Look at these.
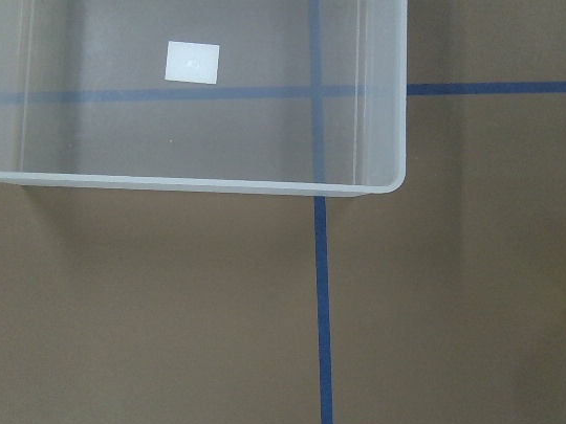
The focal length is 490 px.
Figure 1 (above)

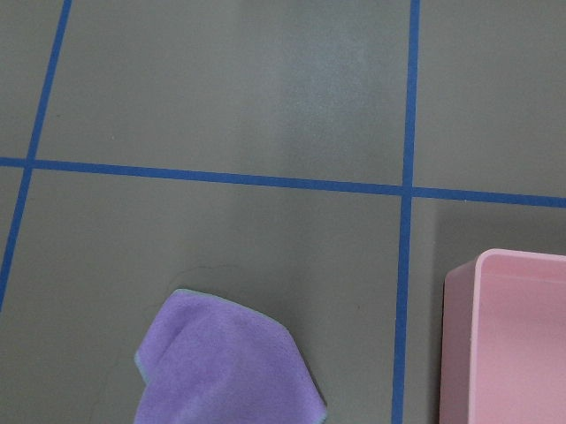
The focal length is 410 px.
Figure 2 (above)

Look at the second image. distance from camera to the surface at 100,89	45.0 centimetres
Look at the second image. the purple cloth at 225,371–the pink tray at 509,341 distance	25.4 centimetres
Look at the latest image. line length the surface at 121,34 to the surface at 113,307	30.0 centimetres
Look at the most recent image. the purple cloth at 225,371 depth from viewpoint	33.4 centimetres
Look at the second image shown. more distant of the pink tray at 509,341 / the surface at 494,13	The surface at 494,13
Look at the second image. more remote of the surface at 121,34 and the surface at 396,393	The surface at 121,34
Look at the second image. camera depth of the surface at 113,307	40.4 centimetres
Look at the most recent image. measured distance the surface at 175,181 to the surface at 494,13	38.1 centimetres
